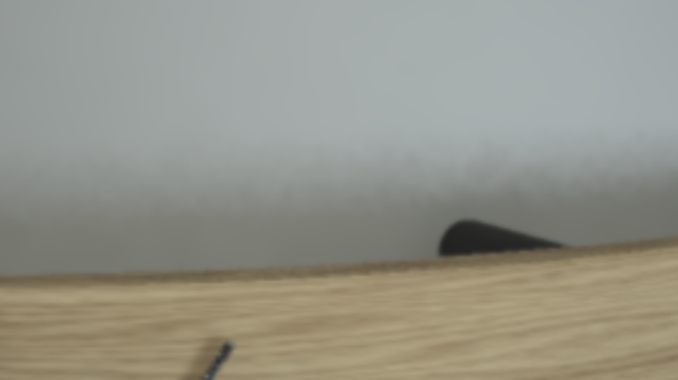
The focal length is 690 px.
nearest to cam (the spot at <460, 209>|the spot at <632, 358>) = spot at <632, 358>
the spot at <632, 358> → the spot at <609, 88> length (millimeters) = 885
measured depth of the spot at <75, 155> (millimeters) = 909
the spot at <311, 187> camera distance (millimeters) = 964
